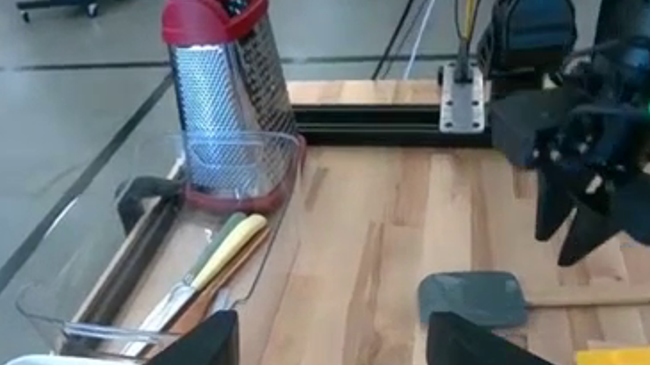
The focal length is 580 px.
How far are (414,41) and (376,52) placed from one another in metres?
0.226

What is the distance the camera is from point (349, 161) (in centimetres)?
69.7

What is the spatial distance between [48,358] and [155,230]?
230mm

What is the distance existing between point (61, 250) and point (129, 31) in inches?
82.70

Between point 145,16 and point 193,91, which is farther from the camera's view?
point 145,16

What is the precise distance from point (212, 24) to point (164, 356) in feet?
1.561

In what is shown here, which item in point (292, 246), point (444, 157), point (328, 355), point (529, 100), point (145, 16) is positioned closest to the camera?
point (529, 100)

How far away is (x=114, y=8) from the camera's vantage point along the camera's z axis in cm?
410.0

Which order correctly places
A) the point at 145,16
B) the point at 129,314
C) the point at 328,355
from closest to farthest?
the point at 328,355 < the point at 129,314 < the point at 145,16

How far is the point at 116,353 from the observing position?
38.2 centimetres

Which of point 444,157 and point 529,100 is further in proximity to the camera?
point 444,157

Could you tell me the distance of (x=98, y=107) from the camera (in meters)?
2.882

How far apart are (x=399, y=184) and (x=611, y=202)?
288mm

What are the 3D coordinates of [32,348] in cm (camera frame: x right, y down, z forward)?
(-86.4, 48.7, 160.3)

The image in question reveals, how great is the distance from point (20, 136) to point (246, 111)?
2582 mm

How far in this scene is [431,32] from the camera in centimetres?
323.1

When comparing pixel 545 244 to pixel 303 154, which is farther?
pixel 303 154

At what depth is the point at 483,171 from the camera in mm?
655

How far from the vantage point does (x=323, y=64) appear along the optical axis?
9.852 ft

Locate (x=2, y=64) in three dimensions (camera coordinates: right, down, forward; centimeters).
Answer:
(-197.3, -71.9, 344.4)

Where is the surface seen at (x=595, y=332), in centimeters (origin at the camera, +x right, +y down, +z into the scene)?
(21.3, 11.9, 46.1)

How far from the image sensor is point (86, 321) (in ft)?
1.607

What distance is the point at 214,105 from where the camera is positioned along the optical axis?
0.562 meters
